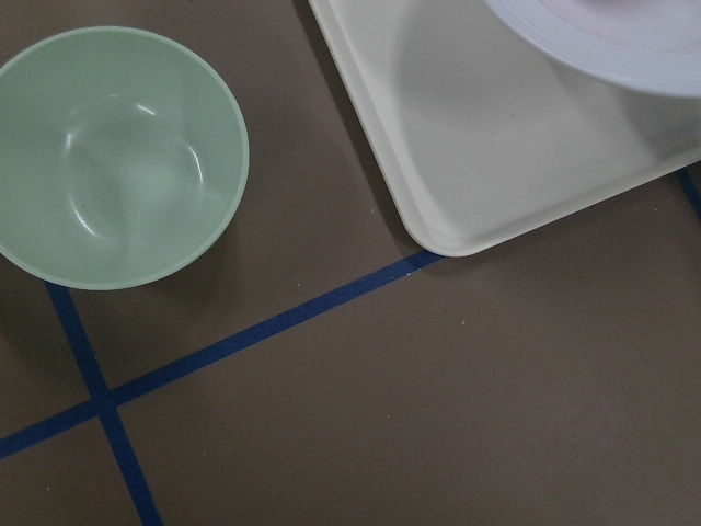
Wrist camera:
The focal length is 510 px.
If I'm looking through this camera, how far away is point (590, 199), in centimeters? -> 32.8 centimeters.
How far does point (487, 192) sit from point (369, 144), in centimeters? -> 8.2 centimeters.
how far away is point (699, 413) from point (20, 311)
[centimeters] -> 41.7 centimeters.
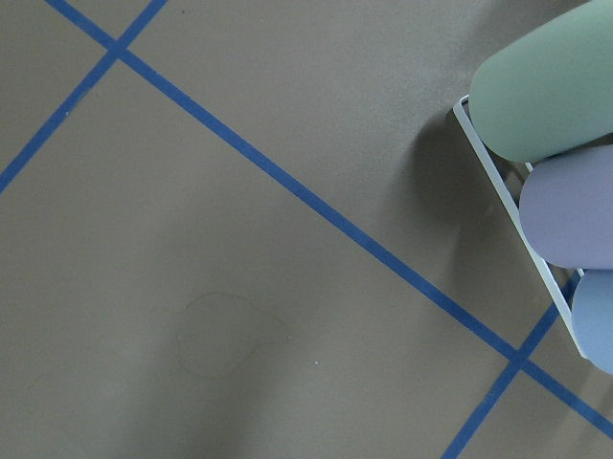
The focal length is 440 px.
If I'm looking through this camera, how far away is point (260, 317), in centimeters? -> 33.5 centimeters.
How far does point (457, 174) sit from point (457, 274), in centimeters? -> 7.9 centimeters.
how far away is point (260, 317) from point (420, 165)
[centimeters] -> 17.2 centimeters.
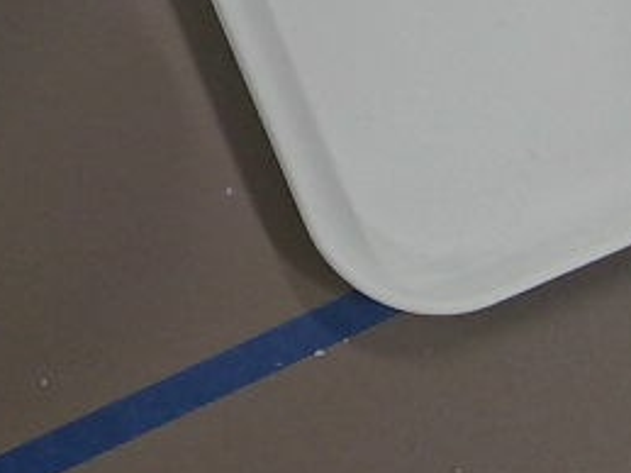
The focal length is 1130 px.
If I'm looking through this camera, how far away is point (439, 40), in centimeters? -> 29.4 centimeters.
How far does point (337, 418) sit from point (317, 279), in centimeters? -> 3.4 centimeters.
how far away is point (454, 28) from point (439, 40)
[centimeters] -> 0.5 centimeters.
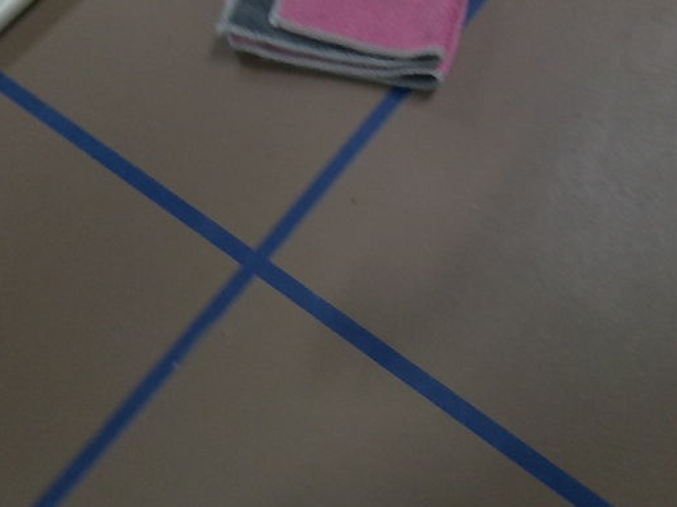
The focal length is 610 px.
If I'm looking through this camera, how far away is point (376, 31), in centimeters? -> 33.4 centimeters.
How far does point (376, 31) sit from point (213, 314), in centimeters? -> 17.6 centimeters.
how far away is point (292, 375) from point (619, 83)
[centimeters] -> 23.1 centimeters.
